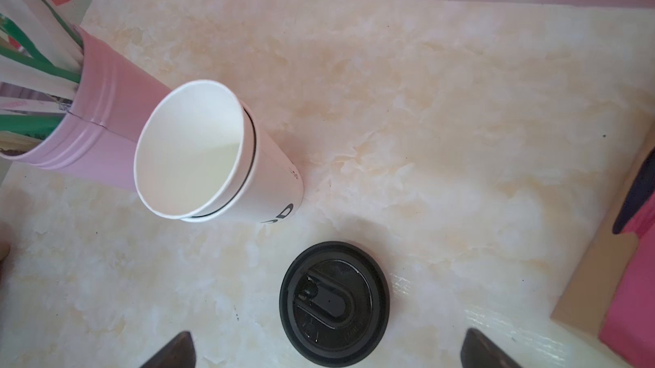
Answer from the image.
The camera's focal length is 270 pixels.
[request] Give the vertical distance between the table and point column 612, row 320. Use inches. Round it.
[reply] 2
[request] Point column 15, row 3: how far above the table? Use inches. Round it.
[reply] 8
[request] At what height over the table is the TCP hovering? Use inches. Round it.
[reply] 6
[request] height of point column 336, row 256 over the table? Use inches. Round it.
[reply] 1
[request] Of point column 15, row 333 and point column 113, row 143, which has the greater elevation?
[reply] point column 113, row 143
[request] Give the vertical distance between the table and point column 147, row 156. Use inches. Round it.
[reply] 5
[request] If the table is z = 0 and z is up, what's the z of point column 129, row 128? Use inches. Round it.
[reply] 5
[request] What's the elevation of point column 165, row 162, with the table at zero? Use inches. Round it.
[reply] 4
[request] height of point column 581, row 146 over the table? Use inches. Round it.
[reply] 0
